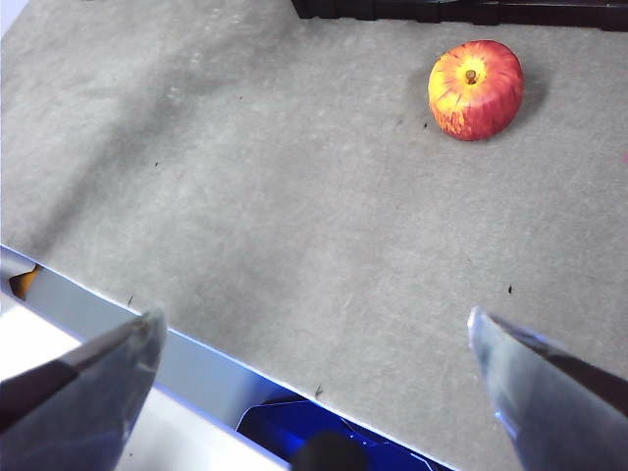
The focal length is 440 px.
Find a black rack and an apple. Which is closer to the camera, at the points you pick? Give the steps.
Black rack: pixel (594, 14), depth ≈ 36.9 cm
Apple: pixel (476, 78), depth ≈ 33.1 cm
Depths: 33.1 < 36.9
Closer to the camera: apple
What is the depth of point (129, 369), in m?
0.107
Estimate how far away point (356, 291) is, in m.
0.363
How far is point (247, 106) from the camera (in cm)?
49.0
